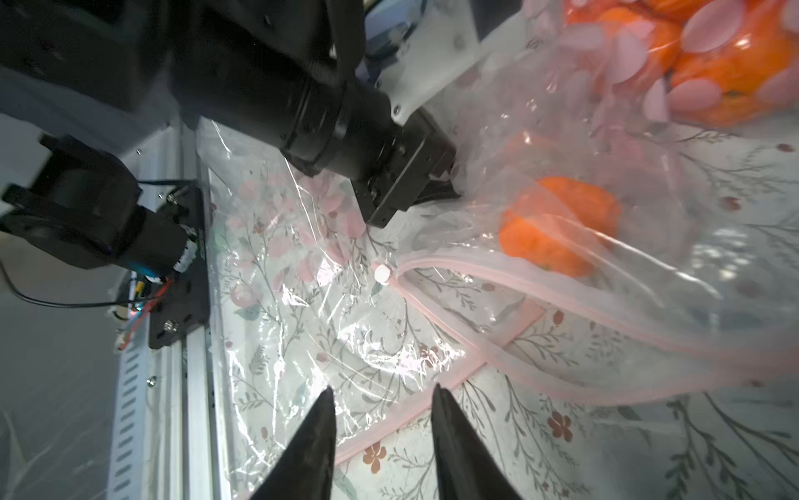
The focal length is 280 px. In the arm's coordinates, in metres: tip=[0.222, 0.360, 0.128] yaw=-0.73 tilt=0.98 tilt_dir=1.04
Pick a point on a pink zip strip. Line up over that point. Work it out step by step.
Pink zip strip: at (388, 427)
Going straight down, the gripper lands at: (436, 406)
Offset right in the image ≈ -0.035 m
Offset up in the image ≈ -0.013 m
Image right, in the arm's axes = (cos(yaw), sin(yaw)) = (cos(-0.73), sin(-0.73)) = (0.745, -0.667)
Image up, in the arm's axes = (-sin(yaw), cos(yaw)) = (0.667, 0.745)
Move = offset right × image right + offset up × image up = -0.035 × (0.745, -0.667) + (-0.013) × (0.667, 0.745) = (-0.035, 0.014) m
New position = tip + move = (0.222, 0.360) + (-0.035, 0.014) = (0.187, 0.374) m
Distance to move = √((-0.035)² + 0.014²) = 0.038 m
Lined up already (within 0.02 m)? 0.038 ≥ 0.02, so no
